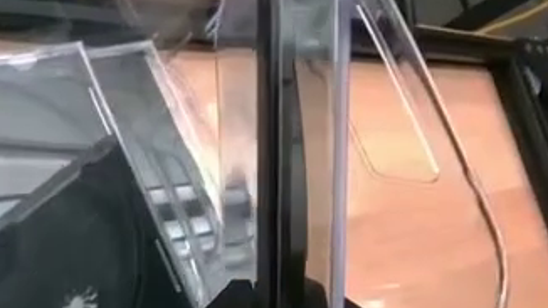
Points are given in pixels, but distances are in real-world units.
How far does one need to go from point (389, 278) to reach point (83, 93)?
0.674 ft

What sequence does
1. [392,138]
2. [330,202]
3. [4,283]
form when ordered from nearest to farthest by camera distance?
[330,202] < [4,283] < [392,138]

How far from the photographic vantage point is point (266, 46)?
3.11 inches

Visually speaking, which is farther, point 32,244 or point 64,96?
point 64,96

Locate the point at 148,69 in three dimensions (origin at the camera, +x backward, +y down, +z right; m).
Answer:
(-0.267, -0.041, -0.062)

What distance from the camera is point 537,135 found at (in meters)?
0.482

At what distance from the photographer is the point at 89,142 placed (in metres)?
0.233

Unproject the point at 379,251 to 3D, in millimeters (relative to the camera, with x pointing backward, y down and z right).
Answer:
(-333, 59, 62)

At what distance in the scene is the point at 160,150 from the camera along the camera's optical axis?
25.4 centimetres

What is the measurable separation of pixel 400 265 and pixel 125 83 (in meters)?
0.199

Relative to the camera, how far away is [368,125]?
0.369m

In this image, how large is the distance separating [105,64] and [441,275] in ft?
0.816

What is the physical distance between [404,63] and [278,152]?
0.359 m

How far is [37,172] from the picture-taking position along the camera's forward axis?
0.212 metres

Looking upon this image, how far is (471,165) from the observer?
431mm

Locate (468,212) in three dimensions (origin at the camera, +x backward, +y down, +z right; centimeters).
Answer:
(-40.7, 4.3, 13.7)

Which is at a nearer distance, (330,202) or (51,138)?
(330,202)

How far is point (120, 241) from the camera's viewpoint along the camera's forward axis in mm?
223

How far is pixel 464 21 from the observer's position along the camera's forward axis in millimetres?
2163

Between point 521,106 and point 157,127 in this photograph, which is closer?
point 157,127

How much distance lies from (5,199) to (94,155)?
0.044 metres

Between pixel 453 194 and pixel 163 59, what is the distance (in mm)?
234

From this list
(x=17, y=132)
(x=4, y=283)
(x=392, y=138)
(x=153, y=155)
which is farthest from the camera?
(x=392, y=138)
